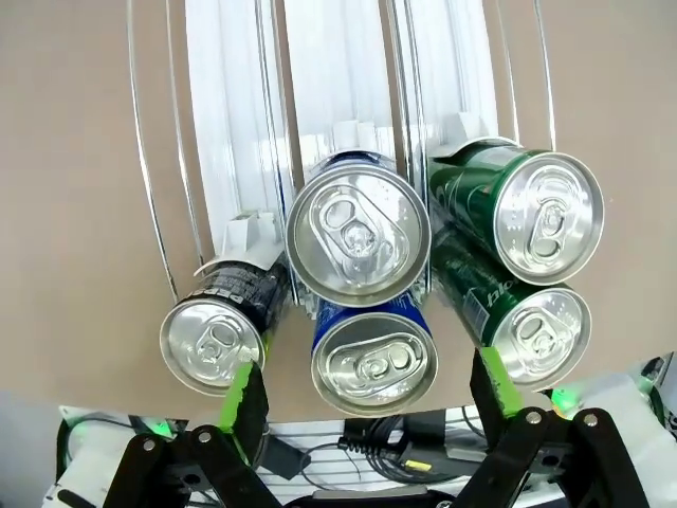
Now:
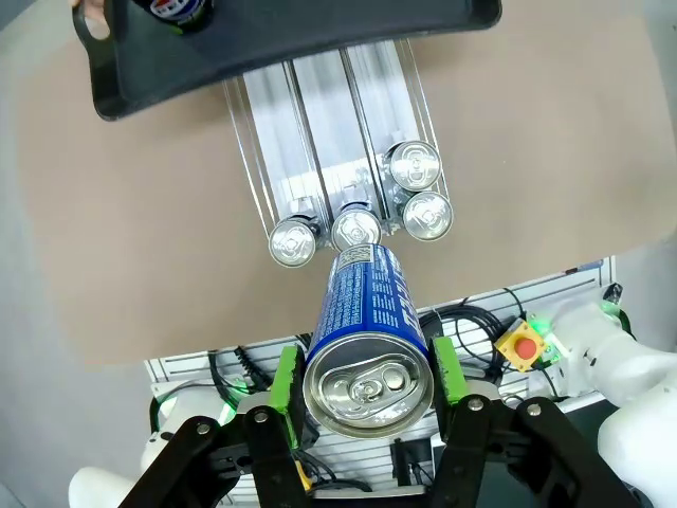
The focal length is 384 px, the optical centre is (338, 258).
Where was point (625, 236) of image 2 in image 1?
out of view
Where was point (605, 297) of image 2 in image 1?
[644, 373]
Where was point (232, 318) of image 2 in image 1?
[135, 379]
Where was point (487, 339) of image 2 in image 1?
hidden
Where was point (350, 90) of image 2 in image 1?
[382, 16]
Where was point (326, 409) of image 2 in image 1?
moved
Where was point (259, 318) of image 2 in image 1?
[175, 388]
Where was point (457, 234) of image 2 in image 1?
hidden
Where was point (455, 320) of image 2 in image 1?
hidden
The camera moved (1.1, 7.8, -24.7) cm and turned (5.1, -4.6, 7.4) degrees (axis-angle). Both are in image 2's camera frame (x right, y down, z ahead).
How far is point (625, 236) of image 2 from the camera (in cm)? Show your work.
In image 1: out of view, so can't triangulate
Estimated depth ~ 50.5 cm
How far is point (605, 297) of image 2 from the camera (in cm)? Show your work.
In image 1: (644, 373)
Lens distortion: too large to triangulate
Estimated depth ~ 66.2 cm
